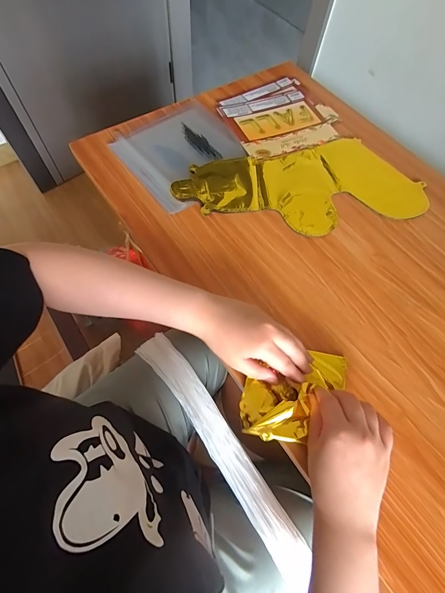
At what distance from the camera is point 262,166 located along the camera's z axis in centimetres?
54.8

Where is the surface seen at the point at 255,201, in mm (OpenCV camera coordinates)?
(58, -168, 524)

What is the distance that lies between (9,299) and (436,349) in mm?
548

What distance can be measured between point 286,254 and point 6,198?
5.456ft

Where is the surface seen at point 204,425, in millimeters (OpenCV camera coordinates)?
(-34, 244, 562)

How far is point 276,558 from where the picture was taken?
459 mm

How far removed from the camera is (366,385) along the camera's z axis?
0.390m

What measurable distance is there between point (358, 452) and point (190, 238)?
0.363 meters

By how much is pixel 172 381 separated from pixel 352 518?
370 mm

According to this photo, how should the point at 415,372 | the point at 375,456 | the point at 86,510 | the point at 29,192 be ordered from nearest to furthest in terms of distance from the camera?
the point at 86,510 → the point at 375,456 → the point at 415,372 → the point at 29,192

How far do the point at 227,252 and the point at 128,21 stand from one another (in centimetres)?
138.9

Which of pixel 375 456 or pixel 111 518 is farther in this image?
pixel 375 456

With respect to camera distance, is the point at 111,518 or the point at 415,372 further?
the point at 415,372

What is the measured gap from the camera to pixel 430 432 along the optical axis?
0.370m

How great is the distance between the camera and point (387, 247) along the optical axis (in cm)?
49.1

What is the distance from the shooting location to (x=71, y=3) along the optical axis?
105.6cm

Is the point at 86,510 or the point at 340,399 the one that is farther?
the point at 340,399

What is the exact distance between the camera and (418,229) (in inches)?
19.95

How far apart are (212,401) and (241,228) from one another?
1.090 ft

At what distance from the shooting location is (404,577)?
1.017 ft

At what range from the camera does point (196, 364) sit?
24.09 inches

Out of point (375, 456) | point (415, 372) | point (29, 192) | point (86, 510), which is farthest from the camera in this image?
point (29, 192)

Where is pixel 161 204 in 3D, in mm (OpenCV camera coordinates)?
(-102, -154, 499)
